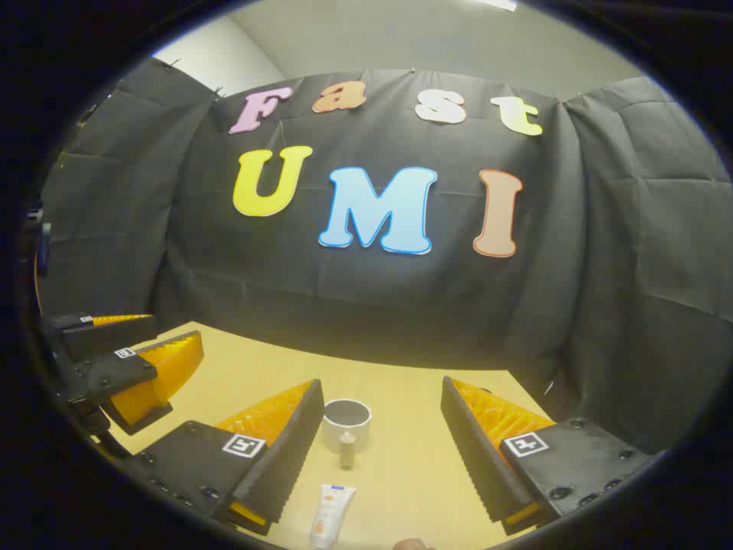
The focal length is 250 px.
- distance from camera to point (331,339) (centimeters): 79
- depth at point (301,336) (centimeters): 81
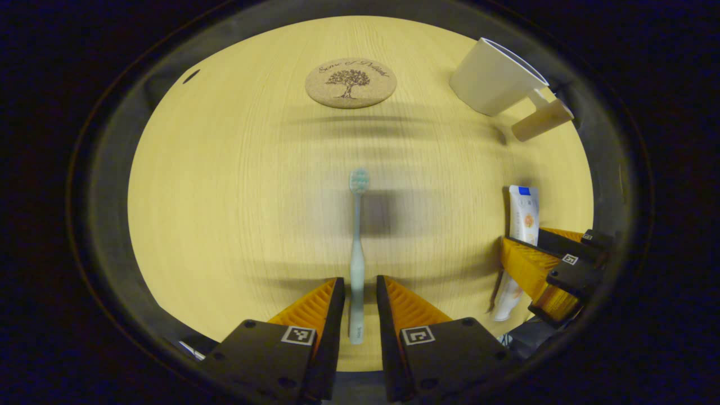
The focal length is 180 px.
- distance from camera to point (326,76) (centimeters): 15
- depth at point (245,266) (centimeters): 15
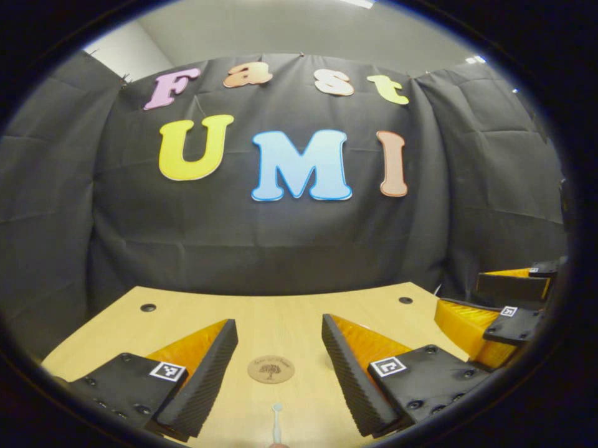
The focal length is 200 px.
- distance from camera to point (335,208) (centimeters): 81
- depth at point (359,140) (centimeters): 79
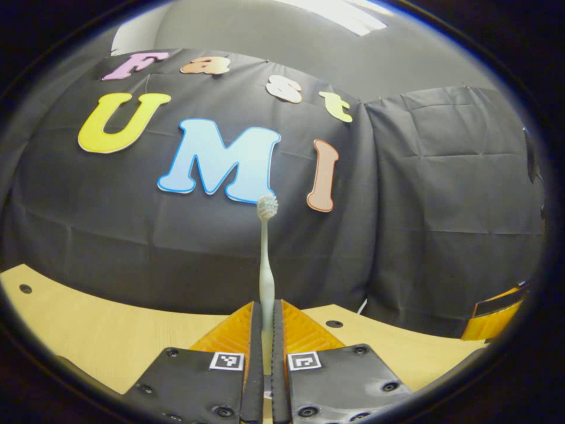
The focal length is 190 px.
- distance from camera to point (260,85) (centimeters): 82
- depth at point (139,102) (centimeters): 50
